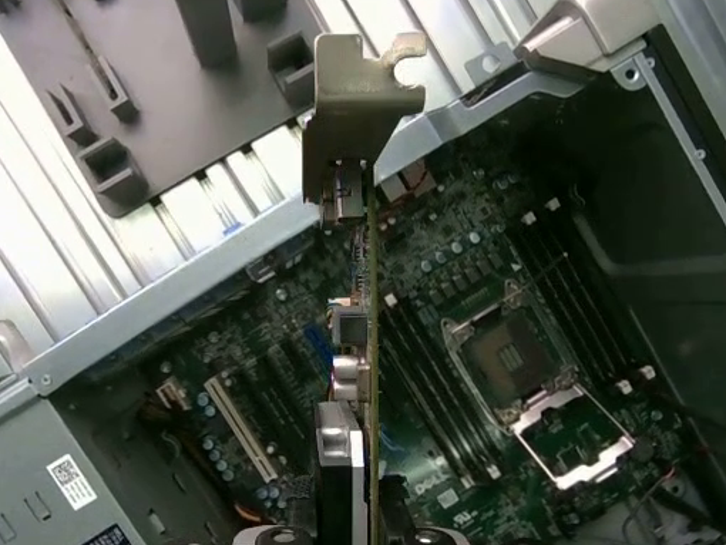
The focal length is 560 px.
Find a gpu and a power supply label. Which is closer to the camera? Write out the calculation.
Gpu: at (342, 456), depth ≈ 13.4 cm
Power supply label: at (71, 480), depth ≈ 27.0 cm
Depths: 13.4 < 27.0
Answer: gpu
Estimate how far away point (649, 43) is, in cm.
26.3
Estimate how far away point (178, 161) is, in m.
0.421
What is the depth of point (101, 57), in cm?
38.9
